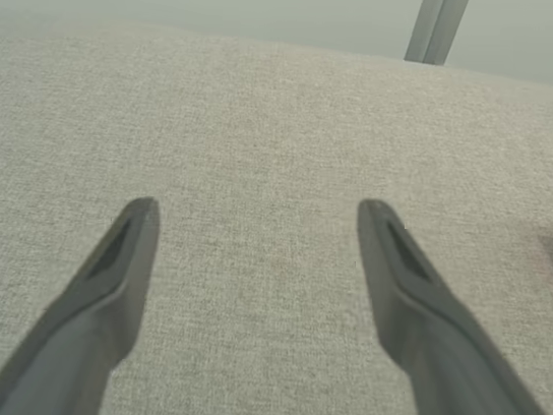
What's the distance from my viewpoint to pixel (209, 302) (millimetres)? Approx. 205mm
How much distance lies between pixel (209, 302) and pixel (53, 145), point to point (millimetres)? Approx. 133mm
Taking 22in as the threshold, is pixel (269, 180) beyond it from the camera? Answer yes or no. No
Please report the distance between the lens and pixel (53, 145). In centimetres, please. Approx. 26cm
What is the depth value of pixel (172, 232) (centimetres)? Approx. 23cm
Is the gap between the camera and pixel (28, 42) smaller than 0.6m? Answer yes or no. Yes
